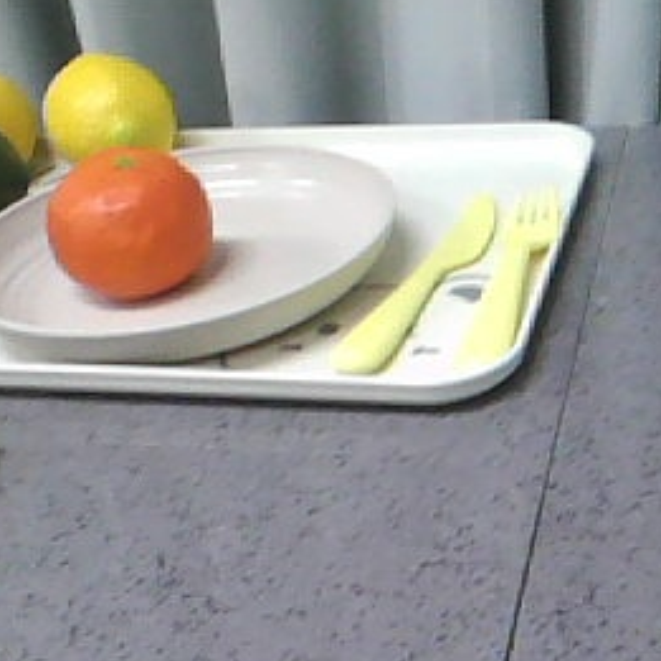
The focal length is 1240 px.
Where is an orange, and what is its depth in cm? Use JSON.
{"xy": [130, 214], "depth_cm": 52.8}
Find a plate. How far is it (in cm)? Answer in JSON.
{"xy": [300, 214], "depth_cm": 61.6}
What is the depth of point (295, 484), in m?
0.437
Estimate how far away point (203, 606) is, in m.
0.386
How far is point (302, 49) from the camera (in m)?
0.732
